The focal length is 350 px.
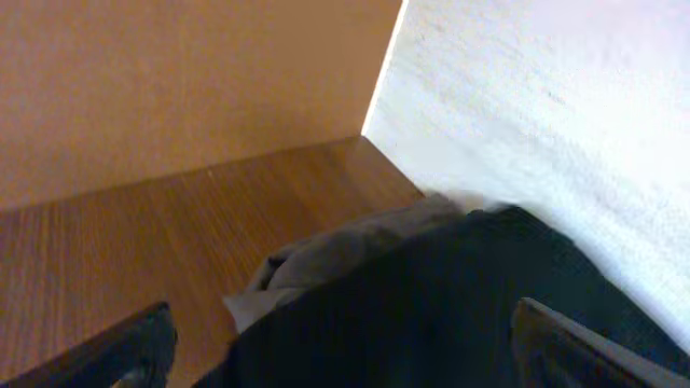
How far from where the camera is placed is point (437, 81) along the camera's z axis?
372mm

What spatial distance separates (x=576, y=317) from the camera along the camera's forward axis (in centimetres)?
23.2

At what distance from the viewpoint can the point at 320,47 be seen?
1.164 ft

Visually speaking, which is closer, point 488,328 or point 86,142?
point 488,328

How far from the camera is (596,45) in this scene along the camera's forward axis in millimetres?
258

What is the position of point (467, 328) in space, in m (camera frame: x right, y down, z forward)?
(0.074, 0.082, 0.214)

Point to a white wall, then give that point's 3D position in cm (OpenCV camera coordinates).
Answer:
(561, 98), at (17.6, -7.9, 28.6)

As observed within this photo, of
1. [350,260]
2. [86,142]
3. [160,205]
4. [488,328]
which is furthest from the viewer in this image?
[160,205]

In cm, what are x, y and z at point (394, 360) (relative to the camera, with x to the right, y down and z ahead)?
(2.7, 9.5, 20.0)

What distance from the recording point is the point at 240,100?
34.3 cm

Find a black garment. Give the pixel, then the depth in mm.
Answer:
(431, 314), 218 mm

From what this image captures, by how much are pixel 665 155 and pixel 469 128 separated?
0.513 feet

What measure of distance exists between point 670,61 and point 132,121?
0.405 meters

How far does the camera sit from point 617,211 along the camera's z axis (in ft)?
0.902

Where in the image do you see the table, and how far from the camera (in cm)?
[163,237], 29.9 cm

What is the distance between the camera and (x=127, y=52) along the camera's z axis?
26.2cm

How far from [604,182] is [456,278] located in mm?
154

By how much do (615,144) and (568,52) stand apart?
0.081 m

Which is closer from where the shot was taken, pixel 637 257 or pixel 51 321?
pixel 51 321

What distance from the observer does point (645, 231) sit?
0.865 ft
